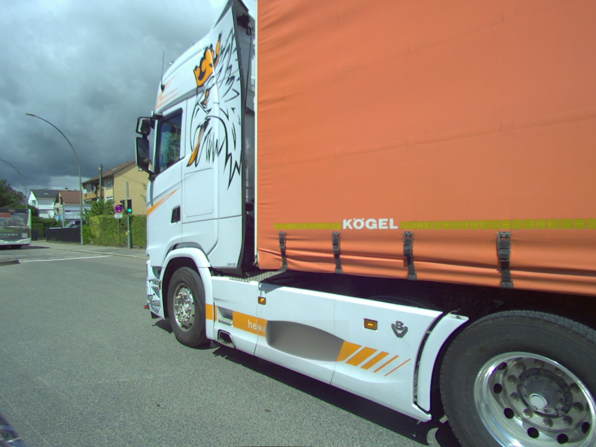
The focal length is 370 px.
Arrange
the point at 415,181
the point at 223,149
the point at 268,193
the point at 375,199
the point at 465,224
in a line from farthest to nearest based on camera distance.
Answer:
the point at 223,149, the point at 268,193, the point at 375,199, the point at 415,181, the point at 465,224

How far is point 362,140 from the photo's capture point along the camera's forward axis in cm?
545

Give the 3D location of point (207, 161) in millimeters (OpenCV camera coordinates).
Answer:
(-1014, -671, 4106)

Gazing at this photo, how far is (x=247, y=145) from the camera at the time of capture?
140 inches

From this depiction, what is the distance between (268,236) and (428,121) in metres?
1.67

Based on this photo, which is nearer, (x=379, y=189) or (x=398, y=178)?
(x=398, y=178)

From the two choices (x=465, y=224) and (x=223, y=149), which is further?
(x=223, y=149)

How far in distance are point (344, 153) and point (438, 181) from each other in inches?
109

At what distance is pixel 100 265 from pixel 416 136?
52.3 feet

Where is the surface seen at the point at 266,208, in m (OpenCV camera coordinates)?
(-0.30, -0.14, 3.49)

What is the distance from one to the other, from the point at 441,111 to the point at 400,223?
28.1 inches

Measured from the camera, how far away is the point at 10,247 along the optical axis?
26420mm

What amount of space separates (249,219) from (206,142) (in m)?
1.18

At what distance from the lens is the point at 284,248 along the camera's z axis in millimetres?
3105

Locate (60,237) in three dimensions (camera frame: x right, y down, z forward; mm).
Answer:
(-22300, 1312, 33820)

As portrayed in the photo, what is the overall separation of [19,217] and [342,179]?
29.8 meters

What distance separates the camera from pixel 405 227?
8.04 feet

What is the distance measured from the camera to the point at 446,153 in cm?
229

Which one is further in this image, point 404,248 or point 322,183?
point 322,183

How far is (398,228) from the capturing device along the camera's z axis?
2485 millimetres

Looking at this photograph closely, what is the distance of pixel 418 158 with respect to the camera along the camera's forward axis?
2.40m

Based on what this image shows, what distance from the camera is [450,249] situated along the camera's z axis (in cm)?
230

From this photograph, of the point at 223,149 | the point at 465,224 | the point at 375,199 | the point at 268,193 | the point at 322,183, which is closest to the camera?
the point at 465,224
